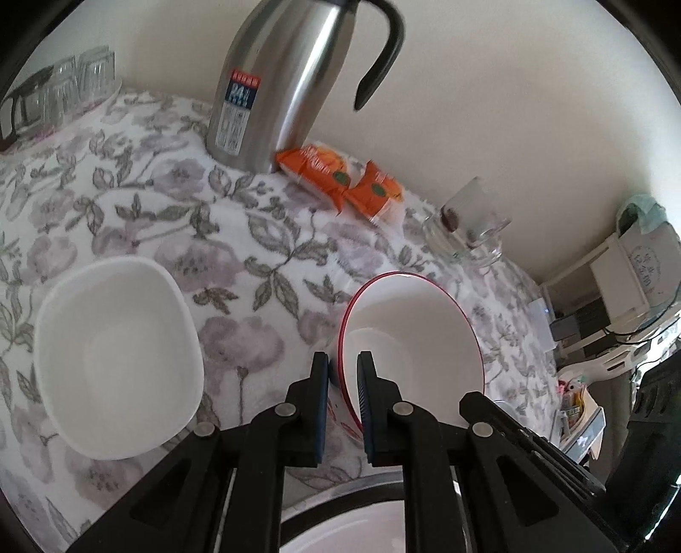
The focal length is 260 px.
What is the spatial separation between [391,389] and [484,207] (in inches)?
11.48

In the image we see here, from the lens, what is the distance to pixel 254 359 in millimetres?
188

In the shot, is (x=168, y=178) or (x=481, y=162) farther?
(x=481, y=162)

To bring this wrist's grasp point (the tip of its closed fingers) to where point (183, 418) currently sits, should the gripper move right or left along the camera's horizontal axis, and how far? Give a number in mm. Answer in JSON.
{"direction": "left", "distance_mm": 75}

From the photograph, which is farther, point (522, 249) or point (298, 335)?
point (522, 249)

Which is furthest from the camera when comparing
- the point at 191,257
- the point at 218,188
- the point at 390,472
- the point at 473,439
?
the point at 218,188

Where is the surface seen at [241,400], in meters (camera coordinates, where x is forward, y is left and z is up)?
(0.170, 0.071, -0.078)

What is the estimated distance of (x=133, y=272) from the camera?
0.12 m

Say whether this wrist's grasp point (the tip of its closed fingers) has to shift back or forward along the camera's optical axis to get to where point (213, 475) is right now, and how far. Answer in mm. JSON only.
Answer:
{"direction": "back", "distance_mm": 80}

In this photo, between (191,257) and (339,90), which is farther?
(339,90)

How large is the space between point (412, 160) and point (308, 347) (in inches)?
14.07

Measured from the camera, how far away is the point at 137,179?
197 mm

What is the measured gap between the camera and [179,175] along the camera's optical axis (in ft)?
0.74

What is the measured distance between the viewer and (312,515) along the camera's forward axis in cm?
10.5

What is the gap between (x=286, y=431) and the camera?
2.72 inches

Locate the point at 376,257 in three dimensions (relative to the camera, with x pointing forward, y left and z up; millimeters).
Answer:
(289, -42, 40)

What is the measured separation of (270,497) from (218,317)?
16.8 centimetres

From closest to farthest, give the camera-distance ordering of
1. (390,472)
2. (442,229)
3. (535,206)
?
(390,472)
(442,229)
(535,206)

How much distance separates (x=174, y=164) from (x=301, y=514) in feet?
1.10

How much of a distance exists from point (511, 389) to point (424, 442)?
36.1 centimetres

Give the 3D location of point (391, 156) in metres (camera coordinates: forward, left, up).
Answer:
(0.392, -0.088, 0.230)

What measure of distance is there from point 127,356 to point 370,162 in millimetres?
360

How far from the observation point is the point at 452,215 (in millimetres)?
326

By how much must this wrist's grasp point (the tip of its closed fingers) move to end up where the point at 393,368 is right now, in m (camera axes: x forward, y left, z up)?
(0.057, -0.040, -0.022)

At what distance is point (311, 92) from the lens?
0.688 ft

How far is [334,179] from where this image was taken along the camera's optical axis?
0.903 ft

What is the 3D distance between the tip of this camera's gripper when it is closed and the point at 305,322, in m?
0.10
